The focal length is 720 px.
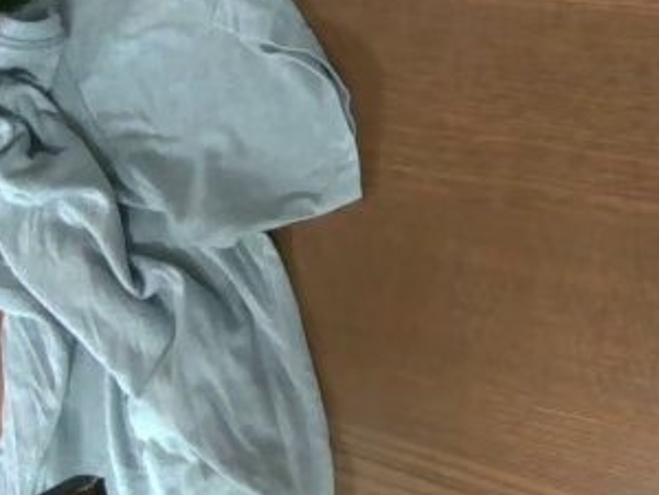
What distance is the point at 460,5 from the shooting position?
371 millimetres

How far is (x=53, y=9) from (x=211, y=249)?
18.8cm

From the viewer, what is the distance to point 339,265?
40.1cm

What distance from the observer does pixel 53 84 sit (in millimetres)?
483

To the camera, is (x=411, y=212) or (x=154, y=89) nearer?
(x=411, y=212)

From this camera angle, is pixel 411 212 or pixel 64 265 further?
pixel 64 265

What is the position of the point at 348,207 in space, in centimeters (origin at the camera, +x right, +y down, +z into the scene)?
(1.2, -2.2, 39.9)

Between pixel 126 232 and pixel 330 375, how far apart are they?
158 mm

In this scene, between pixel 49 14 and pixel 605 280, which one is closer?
pixel 605 280

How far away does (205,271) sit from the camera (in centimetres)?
43.7

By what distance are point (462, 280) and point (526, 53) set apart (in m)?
0.121

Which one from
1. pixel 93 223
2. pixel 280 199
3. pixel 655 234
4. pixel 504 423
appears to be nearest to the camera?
pixel 655 234

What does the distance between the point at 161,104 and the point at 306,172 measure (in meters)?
0.099

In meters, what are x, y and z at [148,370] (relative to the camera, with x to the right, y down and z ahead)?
(-0.107, 0.075, 0.452)

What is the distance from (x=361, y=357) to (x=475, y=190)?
0.366ft

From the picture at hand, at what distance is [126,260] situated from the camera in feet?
1.484

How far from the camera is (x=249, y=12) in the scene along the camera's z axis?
0.418m

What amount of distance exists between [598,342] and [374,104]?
0.570 feet

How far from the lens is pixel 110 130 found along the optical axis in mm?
463

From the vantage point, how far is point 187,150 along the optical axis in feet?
1.413

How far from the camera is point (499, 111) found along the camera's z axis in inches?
14.24

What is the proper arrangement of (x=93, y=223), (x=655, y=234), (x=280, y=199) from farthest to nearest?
(x=93, y=223), (x=280, y=199), (x=655, y=234)

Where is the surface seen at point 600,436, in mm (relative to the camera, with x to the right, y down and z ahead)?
(136, 95, 339)
